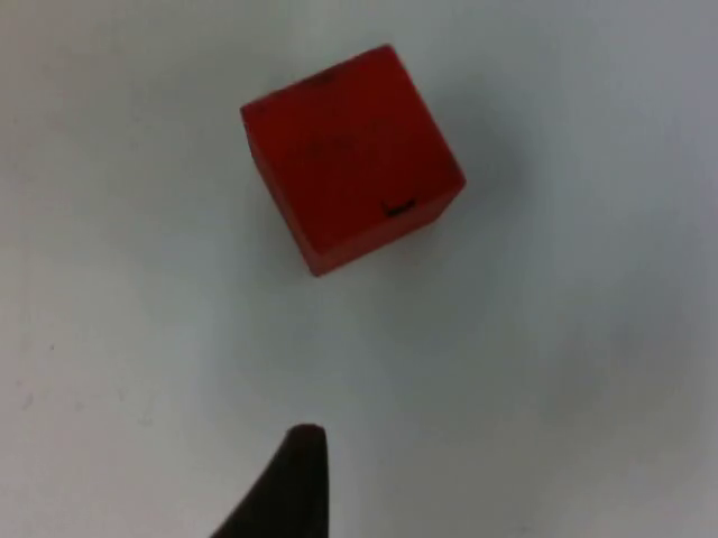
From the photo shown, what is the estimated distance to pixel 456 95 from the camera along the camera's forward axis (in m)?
0.25

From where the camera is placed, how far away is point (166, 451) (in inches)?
8.60

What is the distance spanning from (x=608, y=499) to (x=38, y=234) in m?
0.21

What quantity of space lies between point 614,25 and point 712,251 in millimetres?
92

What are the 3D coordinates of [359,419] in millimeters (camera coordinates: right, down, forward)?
(1, 43, 224)

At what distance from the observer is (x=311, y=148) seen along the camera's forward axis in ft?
0.62

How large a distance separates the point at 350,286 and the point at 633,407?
0.10 meters

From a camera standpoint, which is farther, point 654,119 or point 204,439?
point 654,119

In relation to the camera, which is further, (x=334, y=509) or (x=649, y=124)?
(x=649, y=124)

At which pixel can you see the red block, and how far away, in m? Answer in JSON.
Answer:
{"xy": [350, 157], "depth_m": 0.188}

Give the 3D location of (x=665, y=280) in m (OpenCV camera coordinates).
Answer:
(0.107, -0.003, 0.240)

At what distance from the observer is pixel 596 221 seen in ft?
0.80

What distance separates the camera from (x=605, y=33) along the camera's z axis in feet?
0.84

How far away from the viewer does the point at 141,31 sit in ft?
0.81

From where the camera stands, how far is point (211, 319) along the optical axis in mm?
228

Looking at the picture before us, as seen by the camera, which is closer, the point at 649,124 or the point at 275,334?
the point at 275,334

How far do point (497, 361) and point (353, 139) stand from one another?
0.09 meters

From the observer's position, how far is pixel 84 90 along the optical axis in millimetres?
241
